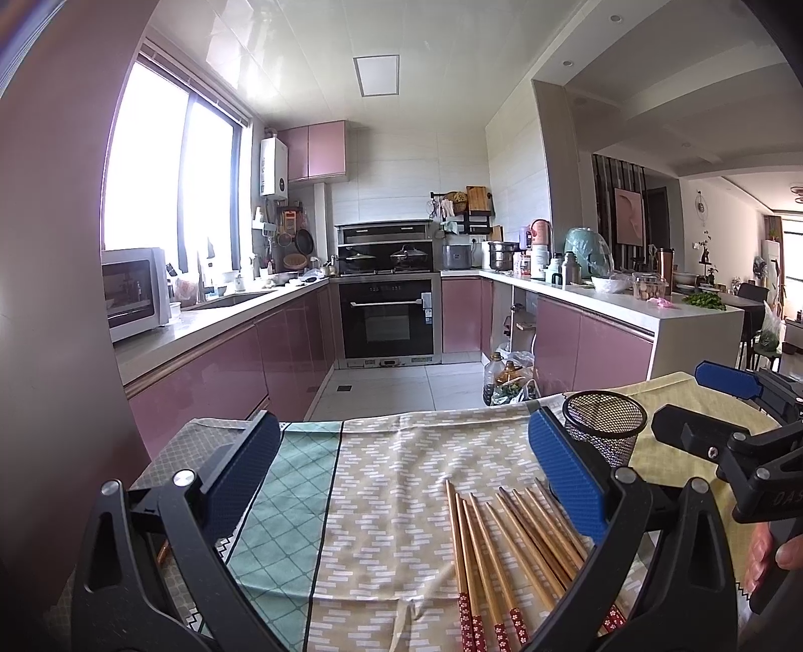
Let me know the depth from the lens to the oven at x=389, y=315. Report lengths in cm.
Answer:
253.8 cm
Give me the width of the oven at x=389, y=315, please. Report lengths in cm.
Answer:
82.0 cm
